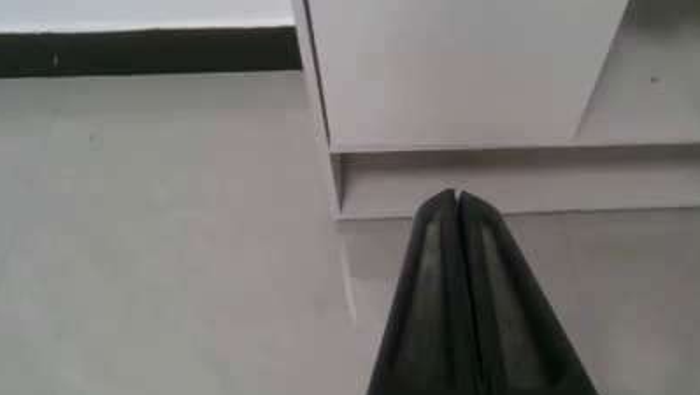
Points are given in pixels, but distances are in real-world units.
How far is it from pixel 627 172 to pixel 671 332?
0.559ft

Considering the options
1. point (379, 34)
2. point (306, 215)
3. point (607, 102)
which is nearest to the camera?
point (379, 34)

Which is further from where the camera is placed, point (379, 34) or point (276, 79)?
point (276, 79)

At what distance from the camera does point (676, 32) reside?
0.513 metres

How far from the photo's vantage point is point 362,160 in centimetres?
59.6

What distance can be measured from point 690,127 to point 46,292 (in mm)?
591

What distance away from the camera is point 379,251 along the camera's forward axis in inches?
21.71

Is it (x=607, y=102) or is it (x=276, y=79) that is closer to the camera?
(x=607, y=102)

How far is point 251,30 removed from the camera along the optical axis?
639 mm

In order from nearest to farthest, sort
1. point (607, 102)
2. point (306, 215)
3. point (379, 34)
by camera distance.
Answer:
point (379, 34) → point (607, 102) → point (306, 215)

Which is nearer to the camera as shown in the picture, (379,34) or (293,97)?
(379,34)

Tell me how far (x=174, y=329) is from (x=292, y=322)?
0.340 ft

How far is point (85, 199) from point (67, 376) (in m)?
0.181

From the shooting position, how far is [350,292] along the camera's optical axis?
1.741 feet

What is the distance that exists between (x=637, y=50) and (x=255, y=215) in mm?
393

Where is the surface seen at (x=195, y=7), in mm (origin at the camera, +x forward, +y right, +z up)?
(623, -158, 194)

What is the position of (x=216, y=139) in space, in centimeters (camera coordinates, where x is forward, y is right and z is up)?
(63.4, -14.1, 6.1)

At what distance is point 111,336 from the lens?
521mm

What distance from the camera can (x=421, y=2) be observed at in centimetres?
35.7

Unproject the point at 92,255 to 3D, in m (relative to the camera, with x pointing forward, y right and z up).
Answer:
(0.567, -0.244, -0.056)

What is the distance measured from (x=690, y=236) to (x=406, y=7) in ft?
1.274

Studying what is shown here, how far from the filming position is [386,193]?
0.570m

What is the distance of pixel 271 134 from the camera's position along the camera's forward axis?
635 millimetres
